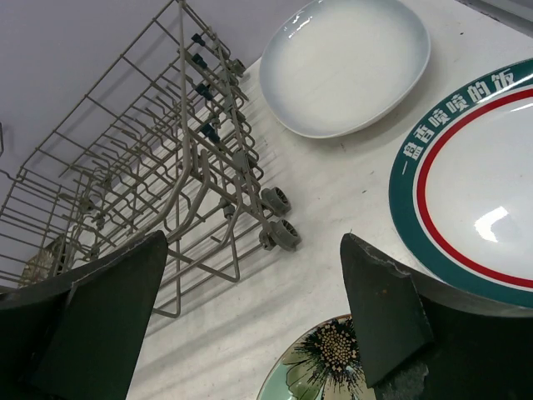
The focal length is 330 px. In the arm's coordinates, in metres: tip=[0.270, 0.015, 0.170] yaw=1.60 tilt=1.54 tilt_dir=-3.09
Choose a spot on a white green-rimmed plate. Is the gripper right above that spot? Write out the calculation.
White green-rimmed plate: at (461, 183)
Spot straight below the gripper: (389, 327)
Offset right in the picture ≈ 0.086 m
Offset up in the picture ≈ 0.093 m
Picture right, in the arm's axes = (cos(yaw), sin(yaw)) = (cos(1.60), sin(1.60)) = (-0.029, 1.000)
Picture up, in the arm's axes = (-sin(yaw), cos(yaw)) = (-1.000, -0.029)
Move = offset right · picture right + offset up · picture up = 0.086 · (-0.029, 1.000) + 0.093 · (-1.000, -0.029) = (-0.095, 0.083) m
Goal = tip + move = (0.270, 0.015) + (-0.095, 0.083) = (0.175, 0.098) m
Length of the move = √((-0.095)² + 0.083²) = 0.126 m
Lined up (within 0.02 m)? 0.126 ≥ 0.02, so no
